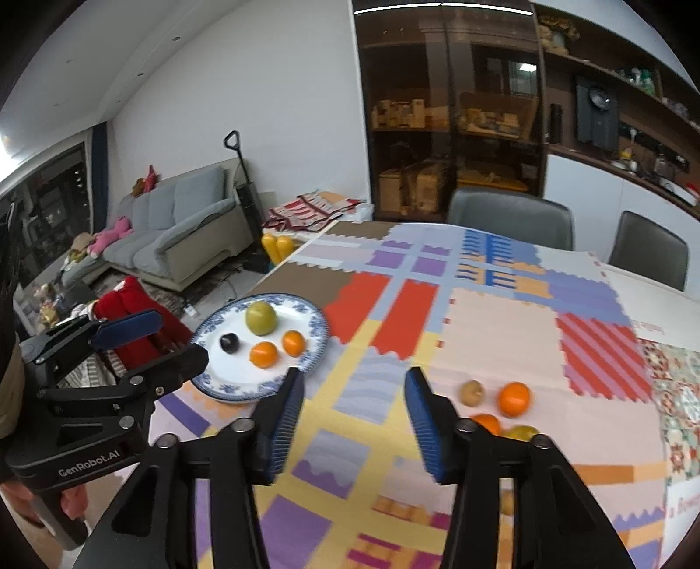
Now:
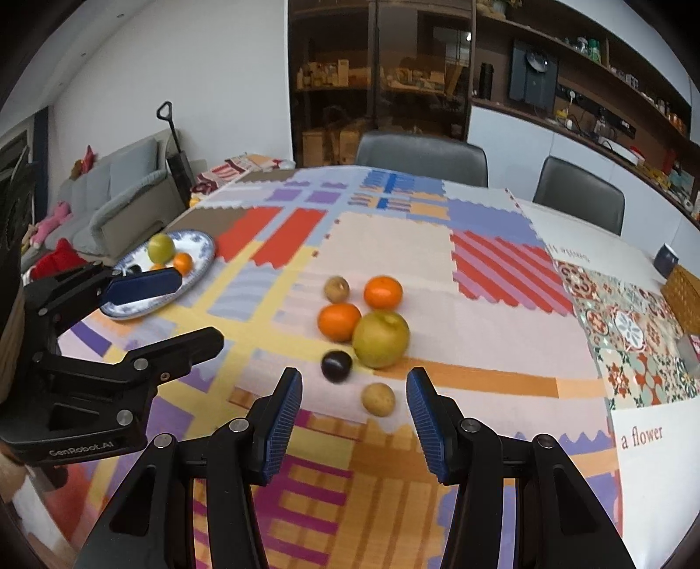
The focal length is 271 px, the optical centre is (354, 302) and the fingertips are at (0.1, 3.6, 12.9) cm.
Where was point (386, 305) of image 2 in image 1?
[518, 413]
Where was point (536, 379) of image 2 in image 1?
[620, 468]
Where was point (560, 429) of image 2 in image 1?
[630, 508]
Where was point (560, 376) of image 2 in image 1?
[637, 463]
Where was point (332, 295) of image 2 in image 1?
[469, 401]
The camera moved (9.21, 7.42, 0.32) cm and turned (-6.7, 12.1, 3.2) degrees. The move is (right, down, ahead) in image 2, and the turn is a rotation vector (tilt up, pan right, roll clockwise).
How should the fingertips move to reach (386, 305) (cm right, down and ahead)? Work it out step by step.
Same point in image 1: (518, 413)
Lens distortion: too large to triangulate
Depth by eye ≈ 26.3 cm
Right of the camera = (x - centre x) * depth / focal length = (386 - 354) * 26.3 / 271 = 3.1 cm
Down from the camera = (y - centre y) * depth / focal length = (305 - 302) * 26.3 / 271 = 0.3 cm
From the fingertips = (right, down, depth) - fingertips = (3.1, 0.3, 26.3) - (0.1, 3.6, 12.9) = (3.0, -3.3, 13.4) cm
Would closing now pinch that exact spot? no
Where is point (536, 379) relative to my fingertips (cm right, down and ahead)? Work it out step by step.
Same point in image 1: (620, 468)
Lens distortion: too large to triangulate
Depth by eye ≈ 21.8 cm
Right of the camera ≈ 18.2 cm
Down from the camera ≈ 7.7 cm
From the fingertips = (right, down, depth) - fingertips = (18.2, 7.7, 21.8) - (0.1, 3.6, 12.9) = (18.1, 4.1, 8.9) cm
Would closing now pinch that exact spot? no
